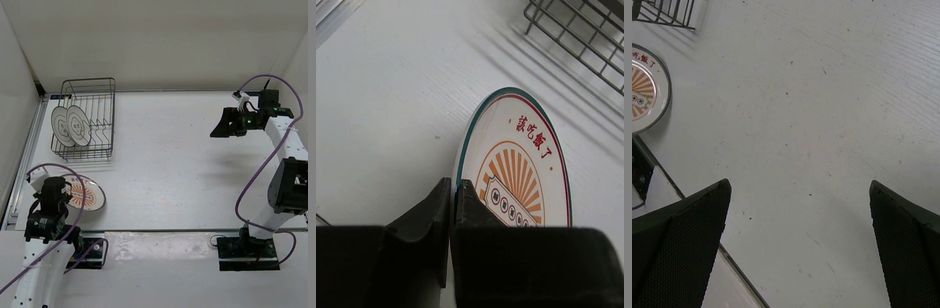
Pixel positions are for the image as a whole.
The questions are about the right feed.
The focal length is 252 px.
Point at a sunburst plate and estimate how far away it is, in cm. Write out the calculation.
Pixel: (633, 87)
Edges: (638, 45), (638, 134)
Apparent span = 134 - 45 = 89 px
Physical span ≈ 18.1 cm
Distance = focal length · physical span / apparent span = 252 · 18.1 / 89 = 51.2 cm
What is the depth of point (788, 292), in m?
0.379
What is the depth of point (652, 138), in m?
0.581
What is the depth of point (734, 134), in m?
0.423
